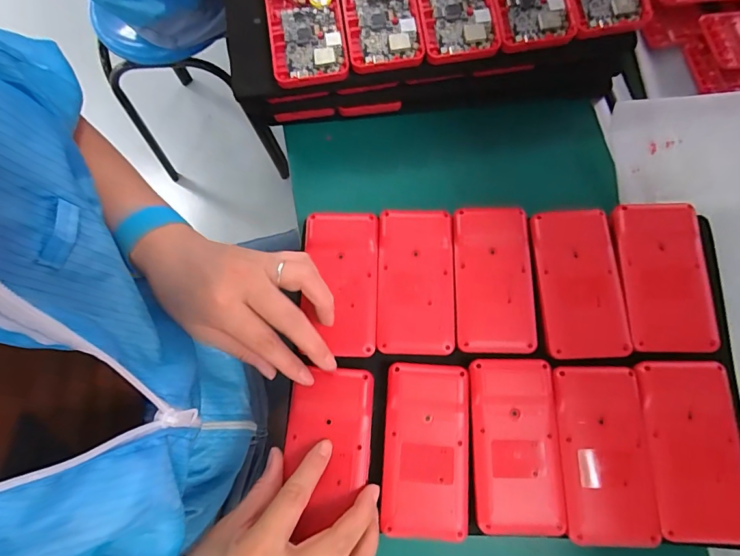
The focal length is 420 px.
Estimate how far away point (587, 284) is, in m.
0.325
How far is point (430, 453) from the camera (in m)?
0.304
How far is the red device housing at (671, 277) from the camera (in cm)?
33.0
